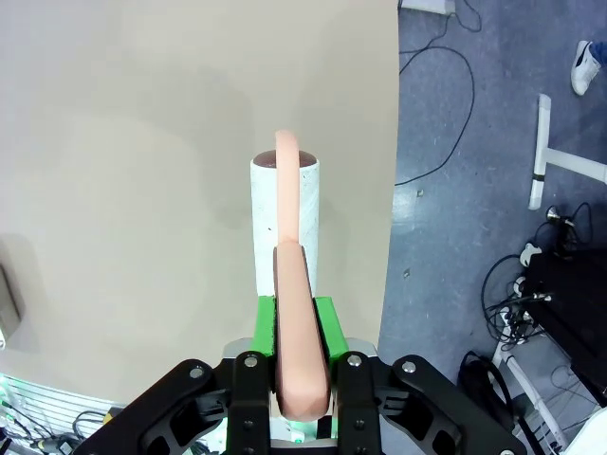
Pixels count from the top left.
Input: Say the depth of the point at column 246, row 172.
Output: 32.6 cm.
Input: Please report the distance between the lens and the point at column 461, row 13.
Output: 102.9 cm.
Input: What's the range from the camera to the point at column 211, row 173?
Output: 32.5 cm.
